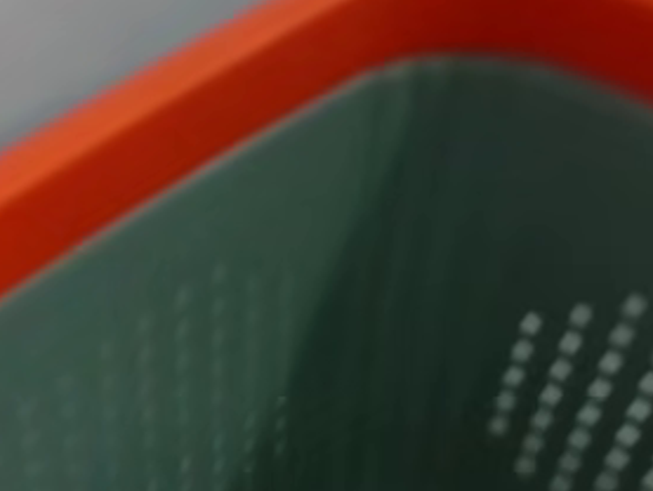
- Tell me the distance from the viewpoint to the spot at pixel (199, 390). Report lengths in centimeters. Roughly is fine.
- 31 centimeters
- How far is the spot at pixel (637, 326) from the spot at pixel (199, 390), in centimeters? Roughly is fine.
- 10 centimeters
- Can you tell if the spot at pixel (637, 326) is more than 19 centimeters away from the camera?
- yes
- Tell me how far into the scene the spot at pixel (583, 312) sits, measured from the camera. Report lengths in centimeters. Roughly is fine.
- 33 centimeters
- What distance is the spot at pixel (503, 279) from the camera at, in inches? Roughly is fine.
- 13 inches
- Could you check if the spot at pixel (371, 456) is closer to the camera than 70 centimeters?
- yes
